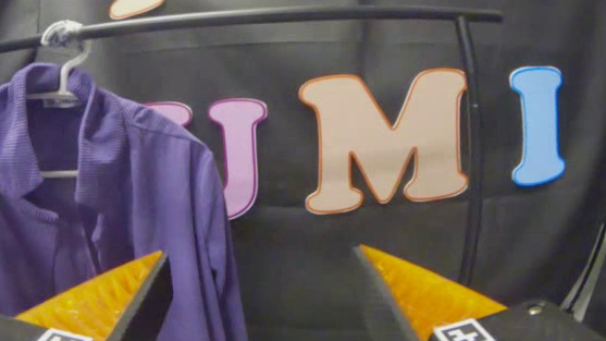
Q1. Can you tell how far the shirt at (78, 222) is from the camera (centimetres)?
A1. 34.1

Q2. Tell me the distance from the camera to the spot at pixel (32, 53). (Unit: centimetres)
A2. 54.8

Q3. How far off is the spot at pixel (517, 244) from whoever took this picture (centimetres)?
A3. 69.4

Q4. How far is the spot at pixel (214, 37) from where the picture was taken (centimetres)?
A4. 68.3

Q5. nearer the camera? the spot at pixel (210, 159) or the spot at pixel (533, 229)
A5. spot at pixel (210, 159)

